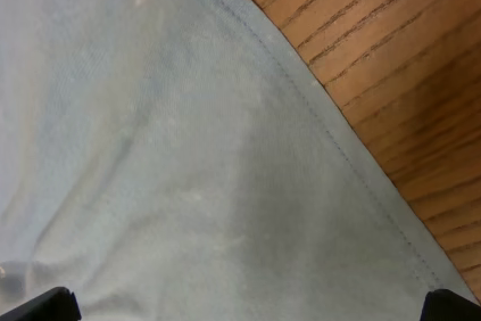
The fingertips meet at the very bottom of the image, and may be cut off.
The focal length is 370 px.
The distance separating the grey cloth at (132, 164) from the fingertips is 4.9 inches.
